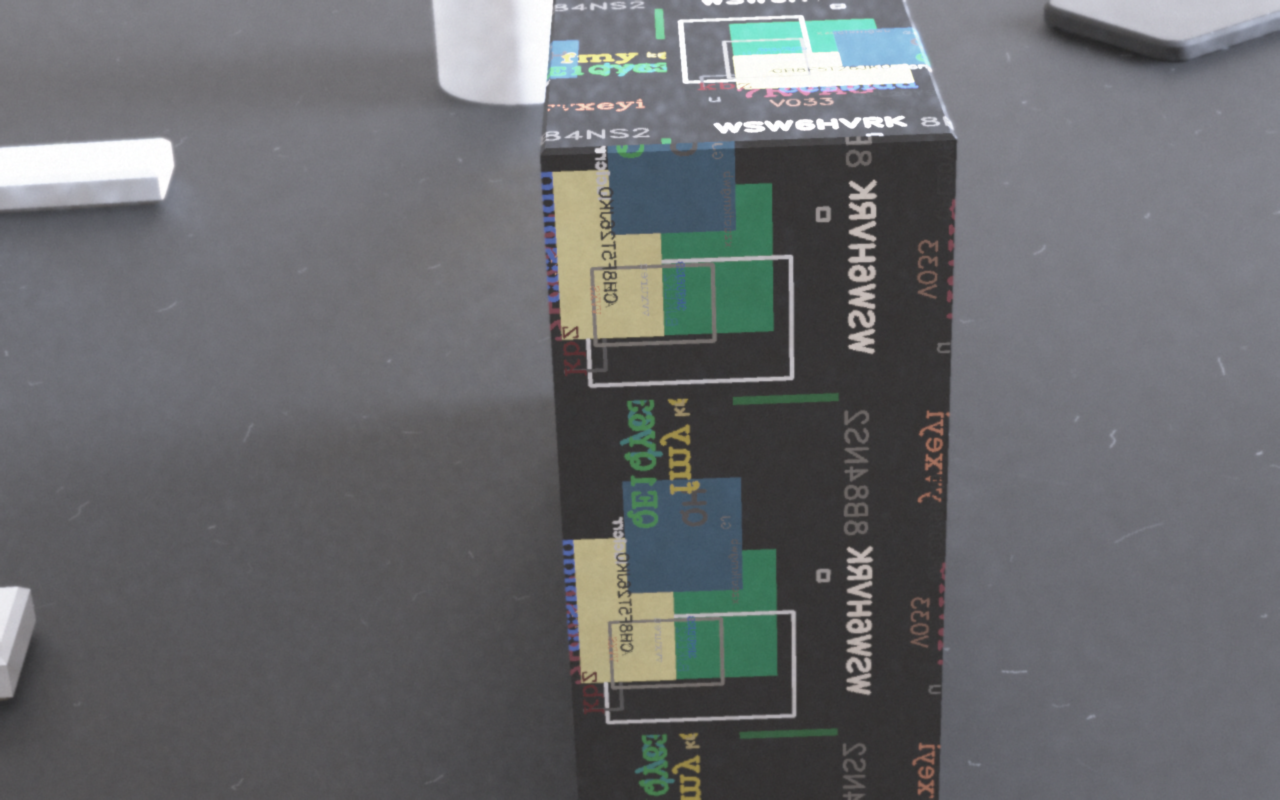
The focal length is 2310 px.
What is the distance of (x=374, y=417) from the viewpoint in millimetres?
598

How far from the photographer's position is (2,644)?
0.486m

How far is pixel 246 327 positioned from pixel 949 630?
24.3 cm

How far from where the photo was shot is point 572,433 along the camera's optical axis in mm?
356

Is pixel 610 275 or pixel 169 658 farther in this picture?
pixel 169 658

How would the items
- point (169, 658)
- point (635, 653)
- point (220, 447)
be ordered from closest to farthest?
point (635, 653) → point (169, 658) → point (220, 447)

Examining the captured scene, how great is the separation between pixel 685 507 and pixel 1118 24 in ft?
1.718

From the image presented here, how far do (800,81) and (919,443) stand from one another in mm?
59

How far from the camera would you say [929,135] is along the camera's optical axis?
13.18 inches

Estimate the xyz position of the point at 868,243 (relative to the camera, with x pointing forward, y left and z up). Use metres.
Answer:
(0.342, -0.034, 0.023)

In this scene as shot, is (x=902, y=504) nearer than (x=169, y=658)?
Yes

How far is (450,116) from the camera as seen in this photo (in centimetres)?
79.8

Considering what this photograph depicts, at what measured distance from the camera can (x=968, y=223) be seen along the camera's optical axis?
27.47 inches

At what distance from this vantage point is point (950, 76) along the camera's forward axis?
81.6cm

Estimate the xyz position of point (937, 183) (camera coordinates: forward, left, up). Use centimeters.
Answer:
(33.7, -4.3, 3.2)

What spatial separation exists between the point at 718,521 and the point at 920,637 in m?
0.039

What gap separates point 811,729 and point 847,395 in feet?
0.203

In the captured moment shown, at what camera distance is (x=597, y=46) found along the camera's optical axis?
376 millimetres

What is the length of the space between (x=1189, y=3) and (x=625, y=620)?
1.819ft

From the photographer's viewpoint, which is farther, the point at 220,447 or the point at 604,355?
the point at 220,447

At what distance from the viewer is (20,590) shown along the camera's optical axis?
0.506m

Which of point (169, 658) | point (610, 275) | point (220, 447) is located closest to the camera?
point (610, 275)

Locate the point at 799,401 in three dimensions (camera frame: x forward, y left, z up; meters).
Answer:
(0.353, -0.024, 0.000)
